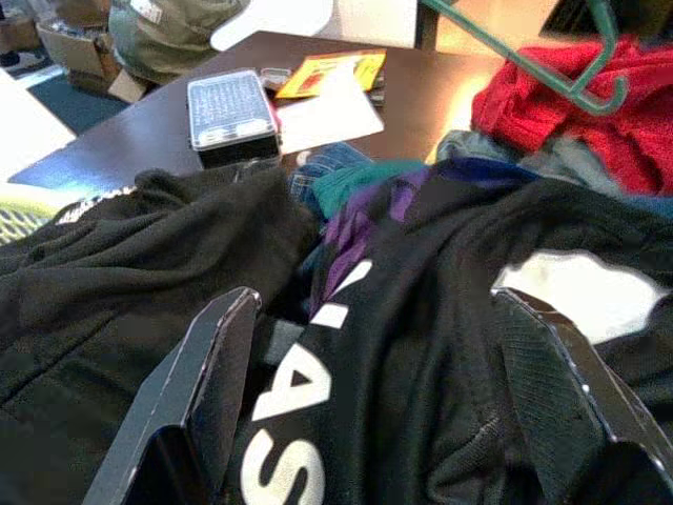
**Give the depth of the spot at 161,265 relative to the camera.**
21.6 centimetres

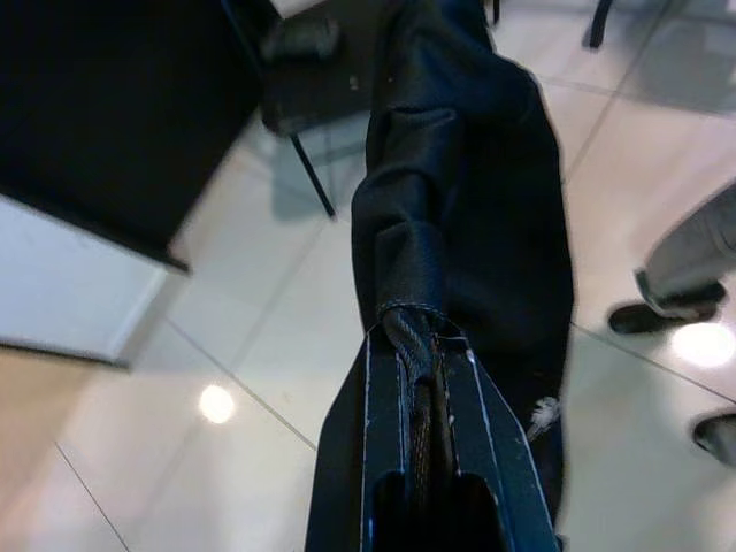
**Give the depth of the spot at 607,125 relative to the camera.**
105.9 centimetres

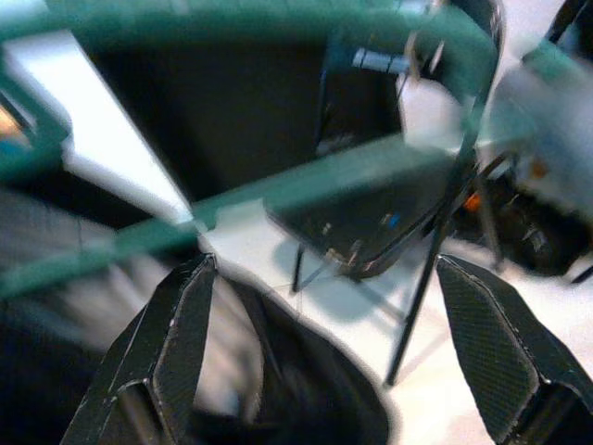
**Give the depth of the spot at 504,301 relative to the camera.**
8.4 centimetres

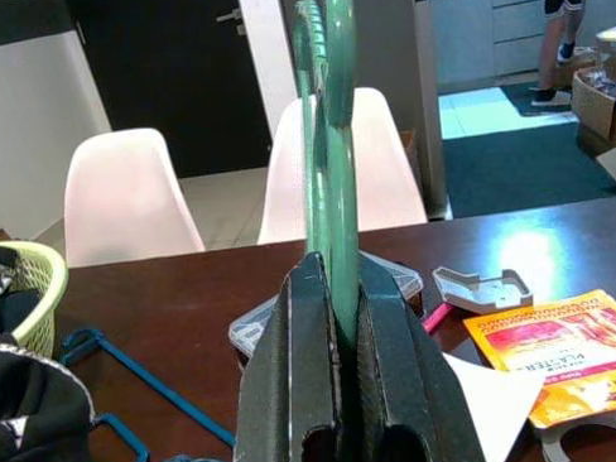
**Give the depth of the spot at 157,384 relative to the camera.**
45.7 centimetres

